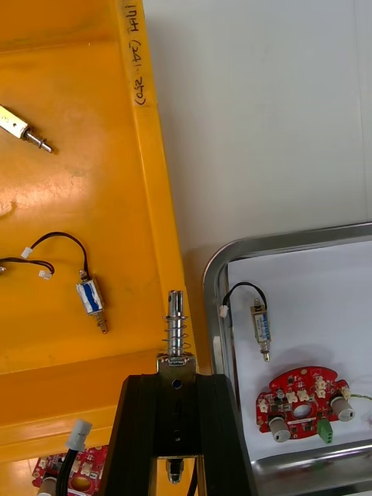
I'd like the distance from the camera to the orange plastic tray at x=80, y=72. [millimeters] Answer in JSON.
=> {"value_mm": 244}
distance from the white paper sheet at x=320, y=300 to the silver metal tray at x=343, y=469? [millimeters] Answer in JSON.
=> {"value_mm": 170}
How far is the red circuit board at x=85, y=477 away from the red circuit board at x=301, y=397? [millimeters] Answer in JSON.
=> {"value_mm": 216}
